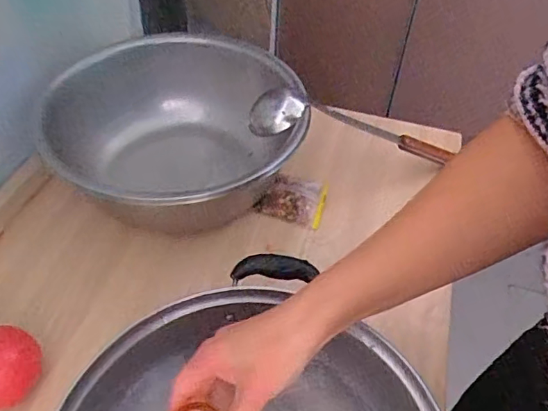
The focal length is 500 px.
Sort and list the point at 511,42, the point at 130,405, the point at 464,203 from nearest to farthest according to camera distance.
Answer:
the point at 464,203
the point at 130,405
the point at 511,42

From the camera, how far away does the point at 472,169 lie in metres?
0.322

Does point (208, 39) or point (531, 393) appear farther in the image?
point (208, 39)

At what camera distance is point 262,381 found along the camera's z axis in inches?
12.92

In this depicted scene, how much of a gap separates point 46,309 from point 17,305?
0.089 feet

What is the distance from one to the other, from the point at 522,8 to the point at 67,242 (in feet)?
4.771

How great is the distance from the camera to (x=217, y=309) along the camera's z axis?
410 millimetres

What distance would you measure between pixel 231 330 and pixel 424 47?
1345 mm

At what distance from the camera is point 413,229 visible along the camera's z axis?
12.95 inches

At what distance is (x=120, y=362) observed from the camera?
1.240 feet

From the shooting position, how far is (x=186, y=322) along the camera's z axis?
403 mm

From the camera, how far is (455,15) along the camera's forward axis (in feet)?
4.673

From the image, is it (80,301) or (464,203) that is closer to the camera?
(464,203)

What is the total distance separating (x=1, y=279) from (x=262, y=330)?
0.978ft

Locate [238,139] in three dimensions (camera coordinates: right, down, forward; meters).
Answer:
(-0.045, -0.084, 0.642)

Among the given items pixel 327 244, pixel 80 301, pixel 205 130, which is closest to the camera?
pixel 80 301

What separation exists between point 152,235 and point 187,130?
0.578ft

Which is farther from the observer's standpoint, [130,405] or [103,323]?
[103,323]

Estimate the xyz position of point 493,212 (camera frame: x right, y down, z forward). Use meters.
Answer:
(0.137, 0.005, 0.312)

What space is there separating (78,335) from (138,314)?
60 mm

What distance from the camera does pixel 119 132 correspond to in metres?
0.625

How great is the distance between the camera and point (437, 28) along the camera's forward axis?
4.750ft

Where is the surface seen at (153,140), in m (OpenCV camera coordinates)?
(-0.155, -0.083, 0.640)
